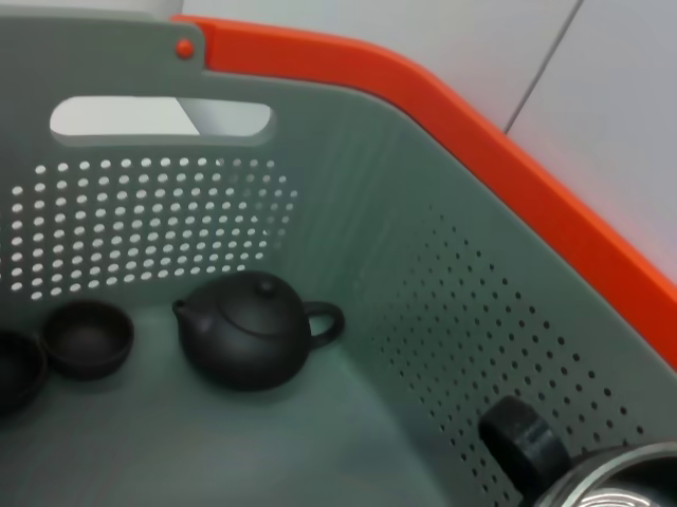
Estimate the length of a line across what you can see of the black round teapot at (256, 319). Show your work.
Real span ≈ 7.2 cm
Edges: (234, 274), (287, 381)
Span in pixels = √((287 − 234)² + (381 − 274)²) = 119 px
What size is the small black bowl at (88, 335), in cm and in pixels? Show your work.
Real span ≈ 4.5 cm
Edges: (87, 301), (87, 379)
Span in pixels = 379 − 301 = 78 px
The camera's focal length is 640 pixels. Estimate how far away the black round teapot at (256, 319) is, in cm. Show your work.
Distance from the camera = focal length × real span ÷ span in pixels = 640 × 7.2 ÷ 119 = 38.7 cm
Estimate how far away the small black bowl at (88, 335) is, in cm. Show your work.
Distance from the camera = focal length × real span ÷ span in pixels = 640 × 4.5 ÷ 78 = 36.9 cm
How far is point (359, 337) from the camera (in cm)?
42.0
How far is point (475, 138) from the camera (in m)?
0.321
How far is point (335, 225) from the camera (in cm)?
40.5
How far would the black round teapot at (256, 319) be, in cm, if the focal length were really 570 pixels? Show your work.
Distance from the camera = focal length × real span ÷ span in pixels = 570 × 7.2 ÷ 119 = 34.5 cm
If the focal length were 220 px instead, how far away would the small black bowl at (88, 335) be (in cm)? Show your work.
Distance from the camera = focal length × real span ÷ span in pixels = 220 × 4.5 ÷ 78 = 12.7 cm
